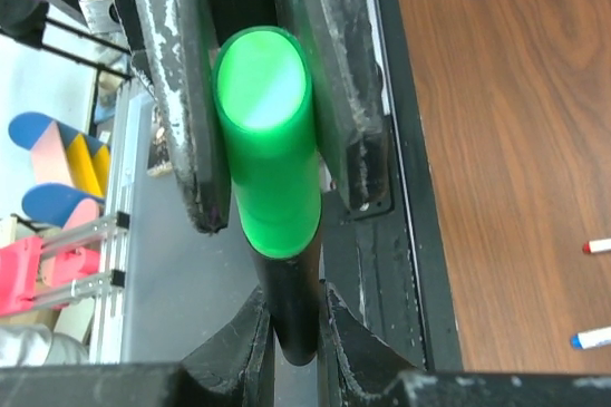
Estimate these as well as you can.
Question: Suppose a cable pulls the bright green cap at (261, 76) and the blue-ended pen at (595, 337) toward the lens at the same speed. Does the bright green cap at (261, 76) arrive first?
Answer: Yes

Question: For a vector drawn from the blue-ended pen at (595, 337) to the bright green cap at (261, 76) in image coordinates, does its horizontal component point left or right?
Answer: Left

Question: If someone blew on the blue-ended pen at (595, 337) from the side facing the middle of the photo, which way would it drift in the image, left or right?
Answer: Right

